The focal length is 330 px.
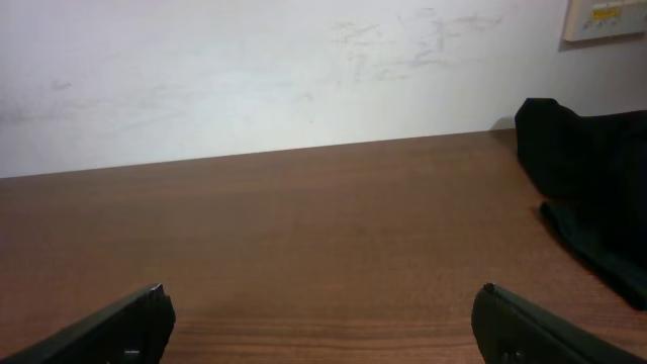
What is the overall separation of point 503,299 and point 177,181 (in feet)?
1.935

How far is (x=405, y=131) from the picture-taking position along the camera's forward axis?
2.011 feet

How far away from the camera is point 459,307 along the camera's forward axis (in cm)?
28.5

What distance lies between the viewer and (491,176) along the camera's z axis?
0.463 m

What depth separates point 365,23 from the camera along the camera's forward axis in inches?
20.85

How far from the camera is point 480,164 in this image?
499 mm

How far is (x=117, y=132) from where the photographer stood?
641mm

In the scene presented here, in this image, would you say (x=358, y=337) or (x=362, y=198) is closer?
(x=358, y=337)

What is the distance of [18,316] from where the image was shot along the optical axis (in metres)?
0.347

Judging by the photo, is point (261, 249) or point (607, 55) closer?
point (261, 249)

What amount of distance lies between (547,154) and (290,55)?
41.9cm

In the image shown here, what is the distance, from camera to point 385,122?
60.6 centimetres

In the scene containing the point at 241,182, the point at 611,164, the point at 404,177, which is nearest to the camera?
the point at 611,164

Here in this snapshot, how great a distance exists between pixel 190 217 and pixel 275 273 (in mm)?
191

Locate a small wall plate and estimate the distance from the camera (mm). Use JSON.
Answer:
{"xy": [605, 18], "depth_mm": 493}

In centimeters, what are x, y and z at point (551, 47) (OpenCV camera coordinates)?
(37.8, -21.9, 53.1)

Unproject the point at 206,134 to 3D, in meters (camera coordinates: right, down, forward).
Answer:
(-0.220, -0.088, 0.634)

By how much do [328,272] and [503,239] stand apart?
192 millimetres
